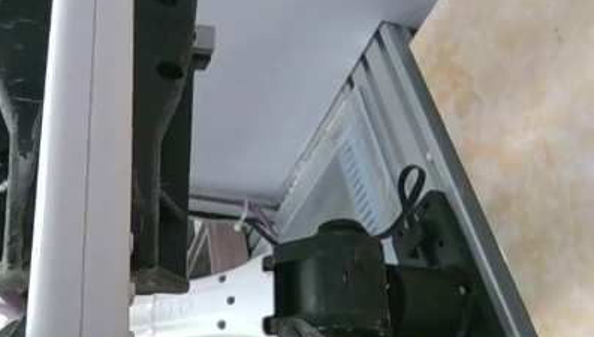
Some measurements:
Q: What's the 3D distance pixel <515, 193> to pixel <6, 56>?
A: around 397 mm
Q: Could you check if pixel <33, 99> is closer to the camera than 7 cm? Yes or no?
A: no
